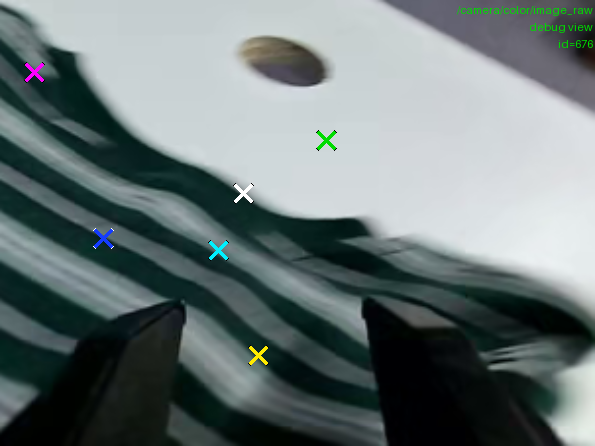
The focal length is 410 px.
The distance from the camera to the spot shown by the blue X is 6.3 inches.
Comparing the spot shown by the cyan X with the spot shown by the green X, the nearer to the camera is the spot shown by the cyan X.
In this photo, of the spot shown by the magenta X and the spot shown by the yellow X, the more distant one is the spot shown by the magenta X.
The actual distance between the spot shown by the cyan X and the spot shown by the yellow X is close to 1.9 inches.
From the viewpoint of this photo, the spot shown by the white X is 7.5 inches away.
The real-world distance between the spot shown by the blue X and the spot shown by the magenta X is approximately 4.5 inches.
